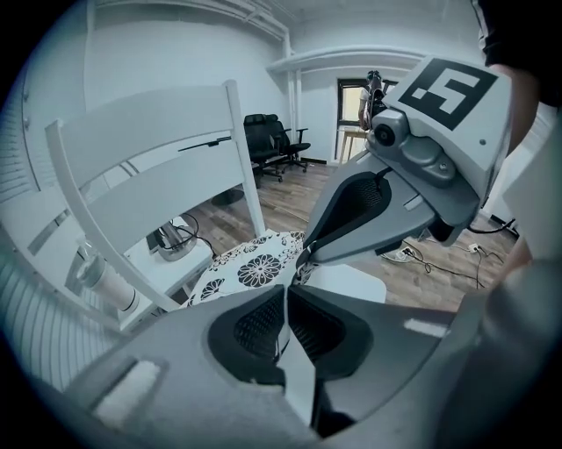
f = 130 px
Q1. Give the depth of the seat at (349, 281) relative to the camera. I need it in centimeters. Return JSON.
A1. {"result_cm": 28.2}

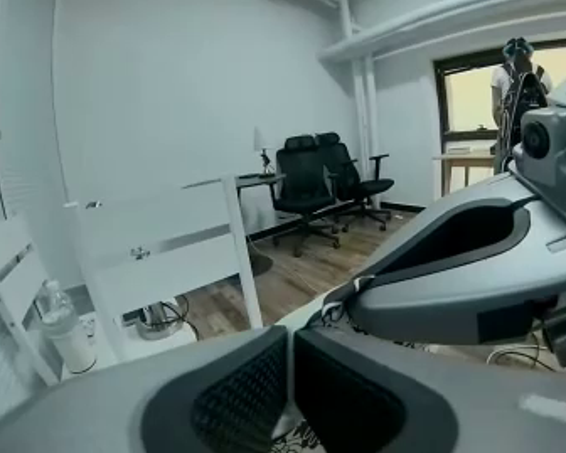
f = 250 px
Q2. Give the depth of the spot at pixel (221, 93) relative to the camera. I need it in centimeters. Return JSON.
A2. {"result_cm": 214.5}

